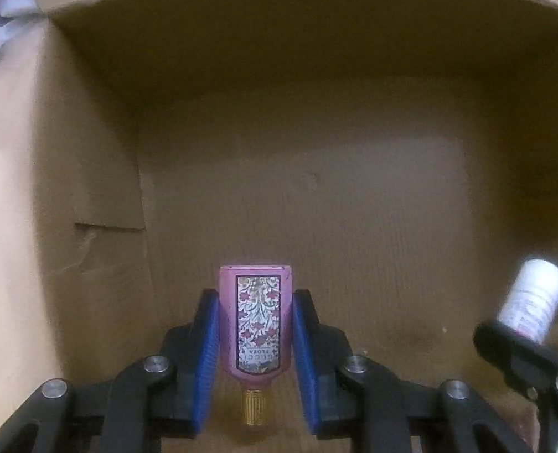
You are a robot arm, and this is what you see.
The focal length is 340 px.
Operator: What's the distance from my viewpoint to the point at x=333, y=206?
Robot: 198 mm.
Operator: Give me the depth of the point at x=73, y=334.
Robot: 97 mm.
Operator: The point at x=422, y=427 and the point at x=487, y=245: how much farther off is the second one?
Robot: 135 mm.
